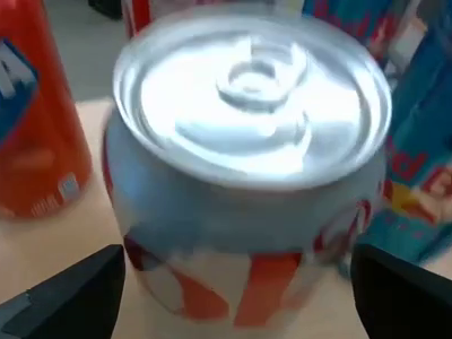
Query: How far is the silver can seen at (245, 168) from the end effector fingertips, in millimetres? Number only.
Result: 48
